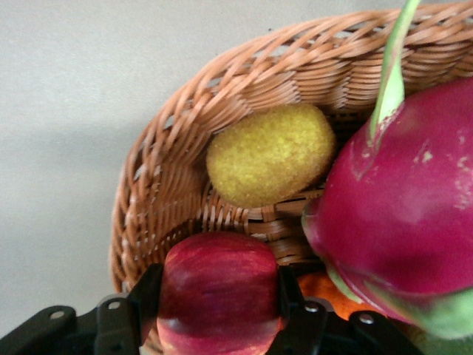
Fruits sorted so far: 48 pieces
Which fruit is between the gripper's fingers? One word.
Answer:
Apple
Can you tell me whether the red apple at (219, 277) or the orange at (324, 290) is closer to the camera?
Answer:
red apple
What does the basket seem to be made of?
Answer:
It seems to be made of woven wicker.
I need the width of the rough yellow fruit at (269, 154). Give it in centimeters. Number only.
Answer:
4.6
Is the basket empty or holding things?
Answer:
Holding things
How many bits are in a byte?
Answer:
Eight bits
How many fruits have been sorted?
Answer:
48 pieces
